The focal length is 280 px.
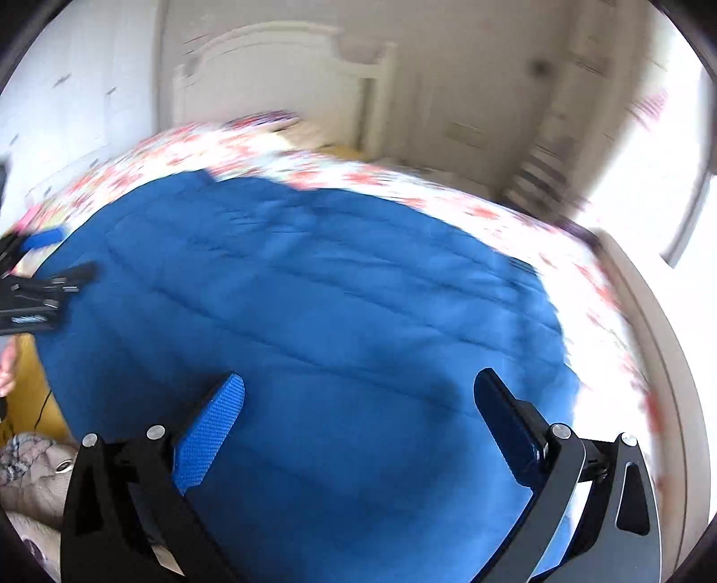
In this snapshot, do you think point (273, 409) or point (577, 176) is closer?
point (273, 409)

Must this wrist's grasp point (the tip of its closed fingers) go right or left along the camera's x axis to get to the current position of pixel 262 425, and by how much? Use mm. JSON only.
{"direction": "left", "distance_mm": 41}

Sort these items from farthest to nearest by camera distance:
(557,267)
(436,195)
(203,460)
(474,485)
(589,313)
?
(436,195), (557,267), (589,313), (474,485), (203,460)

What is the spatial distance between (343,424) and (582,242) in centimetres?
58.3

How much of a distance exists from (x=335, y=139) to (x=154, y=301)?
1228 millimetres

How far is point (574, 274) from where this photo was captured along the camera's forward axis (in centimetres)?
35.4

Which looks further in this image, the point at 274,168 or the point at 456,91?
the point at 456,91

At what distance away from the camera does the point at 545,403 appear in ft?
0.406

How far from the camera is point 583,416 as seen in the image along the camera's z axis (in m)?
0.177

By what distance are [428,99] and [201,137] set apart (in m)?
0.891

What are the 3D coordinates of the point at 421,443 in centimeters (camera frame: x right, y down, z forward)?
(2.5, 6.1, 10.2)

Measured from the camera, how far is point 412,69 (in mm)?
841

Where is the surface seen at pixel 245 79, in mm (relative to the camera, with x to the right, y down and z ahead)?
(-609, -1149, 1032)

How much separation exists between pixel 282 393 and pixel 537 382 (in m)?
0.141

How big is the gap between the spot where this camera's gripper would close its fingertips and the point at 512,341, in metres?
0.098

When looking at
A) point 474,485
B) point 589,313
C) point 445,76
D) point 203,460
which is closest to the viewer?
point 203,460

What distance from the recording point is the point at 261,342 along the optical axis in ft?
0.419

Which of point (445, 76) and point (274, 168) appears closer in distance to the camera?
point (274, 168)

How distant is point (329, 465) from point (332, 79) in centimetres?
134.0

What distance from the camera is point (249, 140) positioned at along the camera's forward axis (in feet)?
1.787

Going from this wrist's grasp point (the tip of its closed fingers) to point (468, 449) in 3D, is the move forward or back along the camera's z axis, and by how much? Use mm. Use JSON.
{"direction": "back", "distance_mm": 29}

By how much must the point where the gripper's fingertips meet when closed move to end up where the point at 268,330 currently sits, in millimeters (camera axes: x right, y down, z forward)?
(-47, -20, 4)

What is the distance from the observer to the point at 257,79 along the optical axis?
1.021 m

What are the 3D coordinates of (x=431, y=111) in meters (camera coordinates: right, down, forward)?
(0.292, -0.768, 0.937)

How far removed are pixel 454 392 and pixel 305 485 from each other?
3.10 inches

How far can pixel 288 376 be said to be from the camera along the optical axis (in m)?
0.117

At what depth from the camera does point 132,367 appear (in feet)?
0.338
